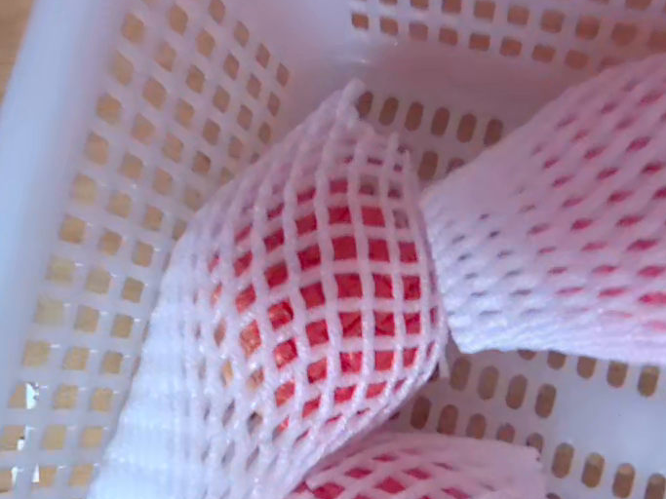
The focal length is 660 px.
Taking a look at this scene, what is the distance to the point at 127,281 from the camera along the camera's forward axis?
19.9 centimetres

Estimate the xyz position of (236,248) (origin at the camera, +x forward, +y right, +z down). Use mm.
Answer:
(168, -25, 0)

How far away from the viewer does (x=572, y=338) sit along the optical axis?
0.555 ft

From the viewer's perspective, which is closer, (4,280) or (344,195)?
(4,280)

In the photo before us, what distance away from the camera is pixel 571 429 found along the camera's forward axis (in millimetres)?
218

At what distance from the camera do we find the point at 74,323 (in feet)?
0.579

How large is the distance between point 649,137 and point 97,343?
151mm

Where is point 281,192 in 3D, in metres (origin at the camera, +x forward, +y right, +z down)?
(0.177, -0.014, -0.014)

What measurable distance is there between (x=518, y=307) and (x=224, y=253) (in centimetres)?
7.5

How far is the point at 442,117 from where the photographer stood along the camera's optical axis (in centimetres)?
24.9

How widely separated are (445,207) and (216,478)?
0.290 feet

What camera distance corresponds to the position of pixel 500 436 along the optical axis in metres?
0.222

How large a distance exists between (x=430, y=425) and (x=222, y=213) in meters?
0.104

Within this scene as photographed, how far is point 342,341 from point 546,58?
0.124m

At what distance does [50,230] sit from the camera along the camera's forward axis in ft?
0.534

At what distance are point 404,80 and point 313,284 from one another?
4.49 inches

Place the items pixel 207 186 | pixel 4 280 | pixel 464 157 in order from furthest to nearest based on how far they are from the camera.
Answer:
pixel 464 157, pixel 207 186, pixel 4 280

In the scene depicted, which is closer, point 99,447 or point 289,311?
point 289,311

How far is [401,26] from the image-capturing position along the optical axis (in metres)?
0.233

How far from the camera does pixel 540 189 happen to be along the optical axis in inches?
6.60

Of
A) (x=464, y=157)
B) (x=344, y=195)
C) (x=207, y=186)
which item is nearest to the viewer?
(x=344, y=195)

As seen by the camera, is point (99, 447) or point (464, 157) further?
point (464, 157)

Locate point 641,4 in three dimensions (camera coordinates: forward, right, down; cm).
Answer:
(19.8, 8.8, -6.5)
